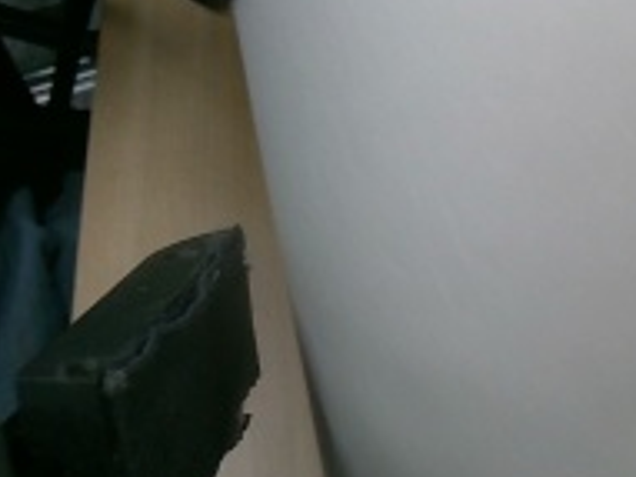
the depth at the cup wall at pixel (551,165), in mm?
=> About 71 millimetres
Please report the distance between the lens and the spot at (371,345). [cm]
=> About 8.3 centimetres
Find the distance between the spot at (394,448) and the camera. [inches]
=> About 3.3 inches
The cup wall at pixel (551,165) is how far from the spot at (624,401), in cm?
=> About 2.6 centimetres
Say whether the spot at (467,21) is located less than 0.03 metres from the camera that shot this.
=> No
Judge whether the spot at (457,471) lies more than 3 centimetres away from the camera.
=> Yes
